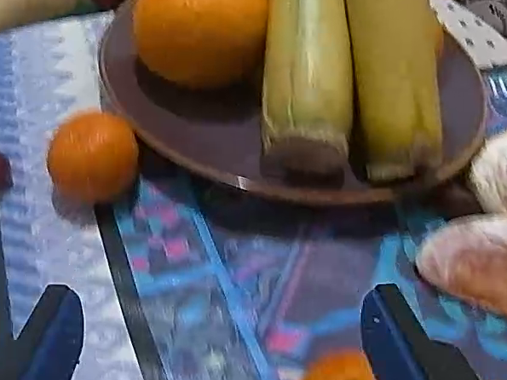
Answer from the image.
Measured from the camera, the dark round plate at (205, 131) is 9 in away.
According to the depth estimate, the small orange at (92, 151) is 8 in from the camera.
